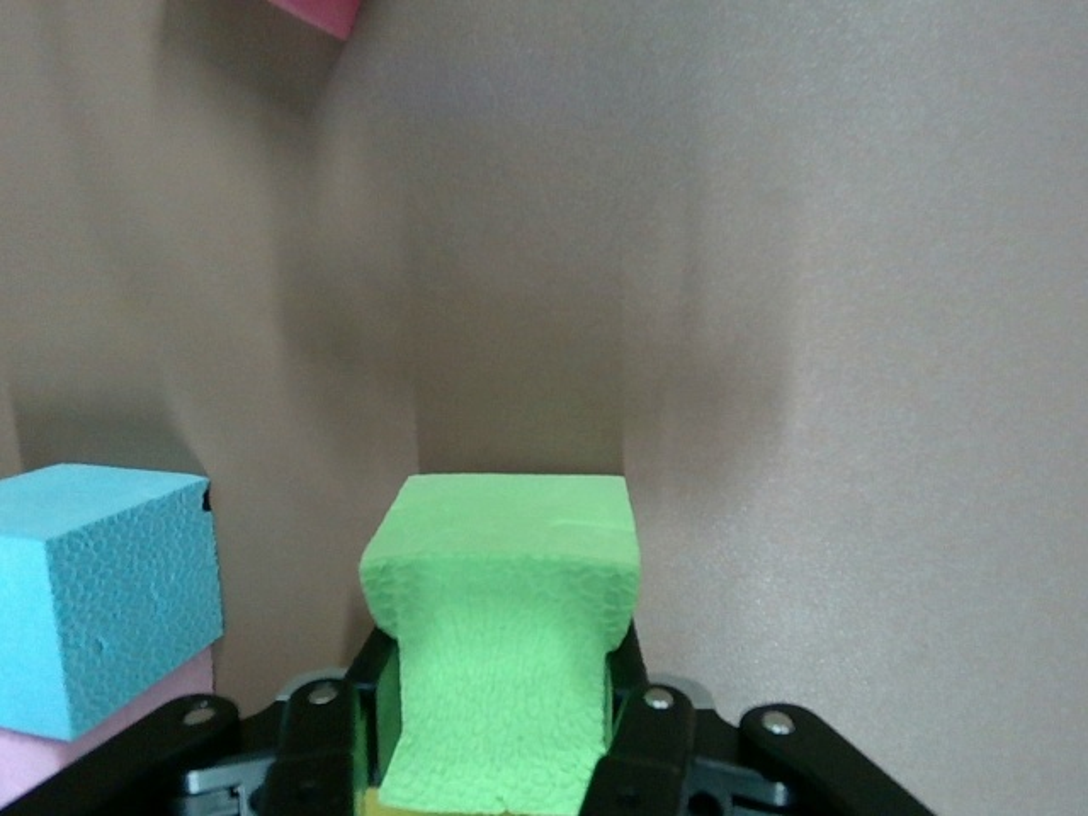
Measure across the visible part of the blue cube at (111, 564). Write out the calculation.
Physical span: about 7.8 cm
Endpoints: (111, 468), (111, 716)
Span in the image = 716 - 468 = 248 px
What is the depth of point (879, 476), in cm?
17.3
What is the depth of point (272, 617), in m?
0.224
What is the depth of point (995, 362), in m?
0.162
